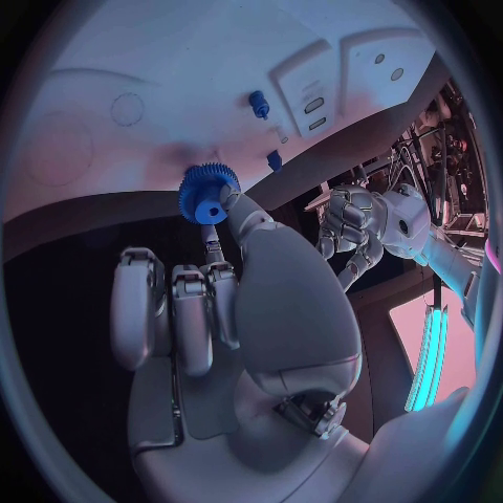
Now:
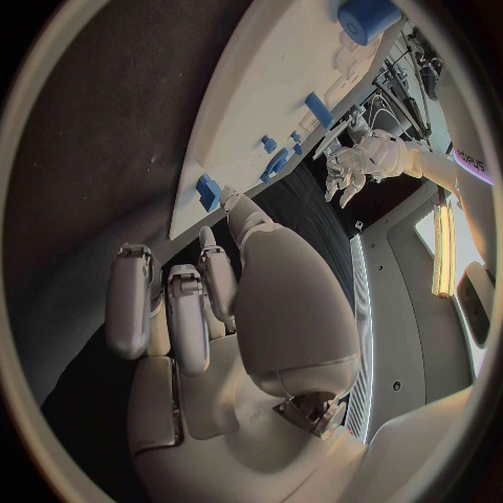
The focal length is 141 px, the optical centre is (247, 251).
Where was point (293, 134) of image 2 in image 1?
[254, 96]
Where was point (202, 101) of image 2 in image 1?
out of view
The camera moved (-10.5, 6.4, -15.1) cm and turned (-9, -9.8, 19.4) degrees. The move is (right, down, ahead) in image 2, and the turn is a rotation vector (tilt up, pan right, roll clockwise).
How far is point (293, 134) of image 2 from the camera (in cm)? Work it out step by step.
Match in image 1: (254, 96)
Lens distortion: too large to triangulate
Estimated depth ≈ 22.4 cm
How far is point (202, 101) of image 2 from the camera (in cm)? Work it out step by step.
Match in image 1: out of view, so can't triangulate
Estimated depth ≈ 6.8 cm
